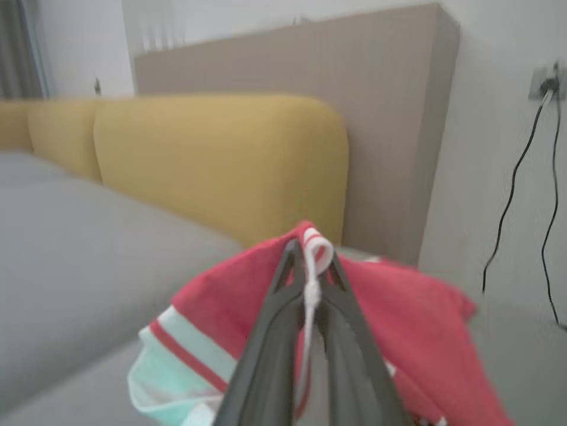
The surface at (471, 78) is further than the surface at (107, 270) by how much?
9.4 inches.
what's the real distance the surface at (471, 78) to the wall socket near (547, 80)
Estimated: 7.2 inches.
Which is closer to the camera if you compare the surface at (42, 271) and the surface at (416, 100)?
The surface at (42, 271), I think.
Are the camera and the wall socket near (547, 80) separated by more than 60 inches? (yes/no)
No.
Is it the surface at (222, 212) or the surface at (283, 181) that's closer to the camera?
The nearer one is the surface at (283, 181).
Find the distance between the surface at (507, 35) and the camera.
27.7 inches.
